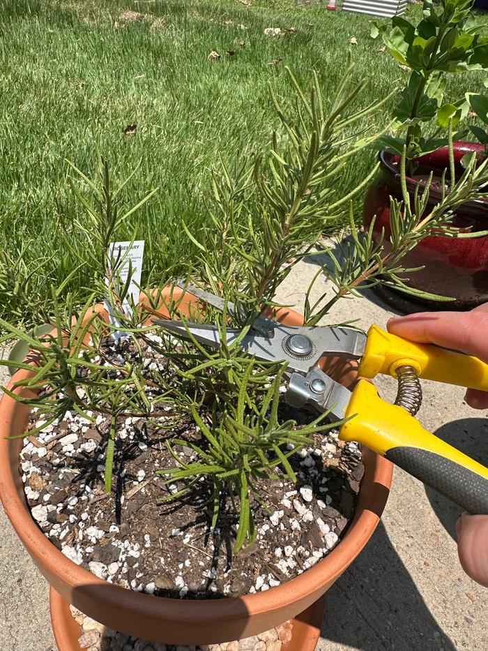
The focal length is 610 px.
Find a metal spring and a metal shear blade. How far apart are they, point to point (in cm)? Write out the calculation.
Metal spring: pixel (408, 390), depth ~ 29.8 cm
Metal shear blade: pixel (280, 342), depth ~ 30.7 cm
Difference across the image ~ 6.7 cm
Depth difference = 30.7 - 29.8 = 0.9 cm
Straight-line distance = sqrt(difference across the image**2 + depth difference**2) = sqrt(6.7**2 + 0.9**2) = 6.8 cm
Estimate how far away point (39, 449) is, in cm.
34.2
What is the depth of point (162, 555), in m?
0.31
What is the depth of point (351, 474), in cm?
35.1
